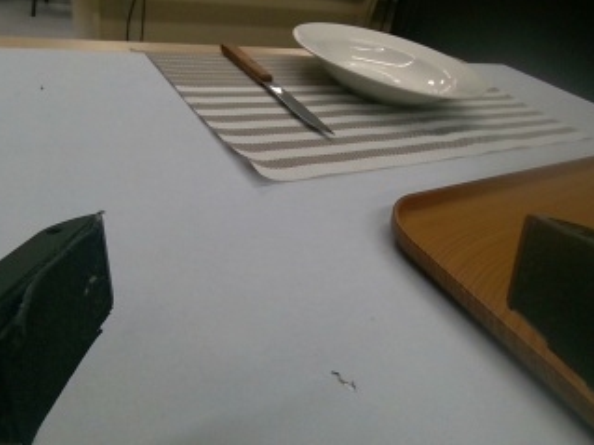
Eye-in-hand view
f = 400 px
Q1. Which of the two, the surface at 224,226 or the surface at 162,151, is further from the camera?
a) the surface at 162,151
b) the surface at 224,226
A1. a

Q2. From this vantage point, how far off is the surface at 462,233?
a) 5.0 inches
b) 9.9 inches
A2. b

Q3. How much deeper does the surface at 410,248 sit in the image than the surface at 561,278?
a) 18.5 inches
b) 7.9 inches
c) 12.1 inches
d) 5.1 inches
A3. d

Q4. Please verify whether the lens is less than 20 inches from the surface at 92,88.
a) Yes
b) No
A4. a

